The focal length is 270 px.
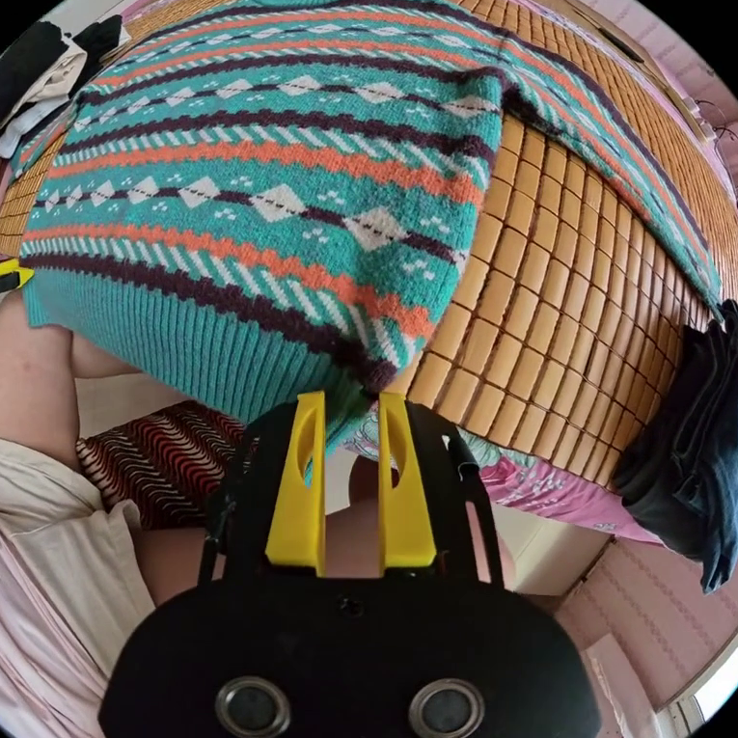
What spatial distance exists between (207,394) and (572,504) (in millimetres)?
339

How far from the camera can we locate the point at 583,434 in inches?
7.17

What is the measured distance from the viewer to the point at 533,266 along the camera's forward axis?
172mm

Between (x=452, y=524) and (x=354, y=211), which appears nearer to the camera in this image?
(x=452, y=524)

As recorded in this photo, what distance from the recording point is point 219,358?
0.165 m

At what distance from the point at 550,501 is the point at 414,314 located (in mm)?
216

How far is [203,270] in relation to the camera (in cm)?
15.4

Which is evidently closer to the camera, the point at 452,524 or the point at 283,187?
the point at 452,524

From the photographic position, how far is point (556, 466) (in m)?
0.186

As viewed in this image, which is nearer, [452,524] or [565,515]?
[452,524]

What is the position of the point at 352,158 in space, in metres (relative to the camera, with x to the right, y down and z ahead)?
(-0.009, -0.139, 0.148)

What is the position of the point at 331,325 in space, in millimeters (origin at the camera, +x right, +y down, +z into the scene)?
(-22, -26, 157)

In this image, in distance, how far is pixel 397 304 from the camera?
0.476ft

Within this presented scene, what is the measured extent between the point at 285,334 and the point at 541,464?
0.218m

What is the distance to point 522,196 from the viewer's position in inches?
6.57

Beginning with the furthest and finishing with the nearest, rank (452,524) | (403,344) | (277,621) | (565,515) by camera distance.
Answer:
(565,515) > (403,344) > (452,524) > (277,621)

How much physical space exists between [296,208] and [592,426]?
281 millimetres

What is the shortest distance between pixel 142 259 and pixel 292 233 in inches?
4.78

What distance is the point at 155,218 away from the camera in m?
0.149

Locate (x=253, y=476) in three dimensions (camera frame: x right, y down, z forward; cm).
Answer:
(-3.5, 3.2, 7.3)

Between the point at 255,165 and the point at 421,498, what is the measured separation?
0.218 metres

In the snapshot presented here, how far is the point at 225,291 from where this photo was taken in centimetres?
15.5

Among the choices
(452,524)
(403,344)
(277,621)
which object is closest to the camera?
(277,621)
